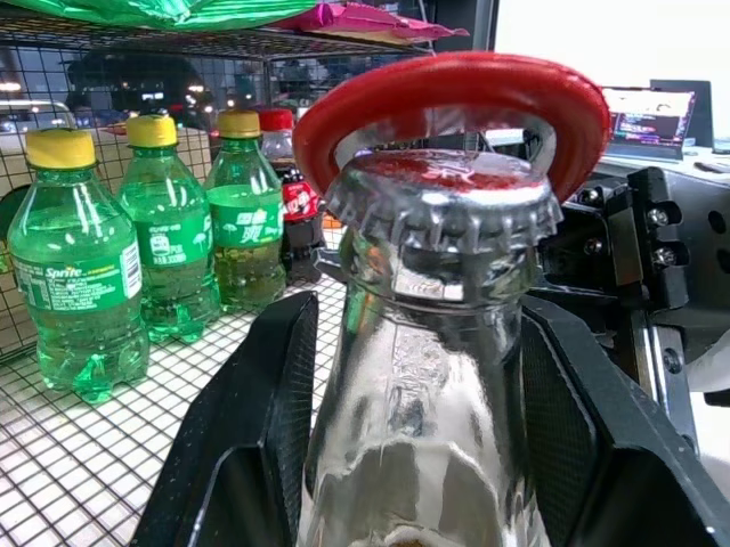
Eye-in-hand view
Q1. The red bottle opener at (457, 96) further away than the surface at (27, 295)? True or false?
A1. false

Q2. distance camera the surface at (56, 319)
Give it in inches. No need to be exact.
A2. around 10 inches

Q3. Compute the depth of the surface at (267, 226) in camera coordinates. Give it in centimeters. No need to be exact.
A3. around 36 centimeters

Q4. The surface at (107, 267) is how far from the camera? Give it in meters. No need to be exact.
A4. around 0.26 meters

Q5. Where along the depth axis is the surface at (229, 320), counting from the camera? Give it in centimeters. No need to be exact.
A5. around 39 centimeters

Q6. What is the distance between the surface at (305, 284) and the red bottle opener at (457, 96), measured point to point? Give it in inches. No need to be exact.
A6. around 16 inches

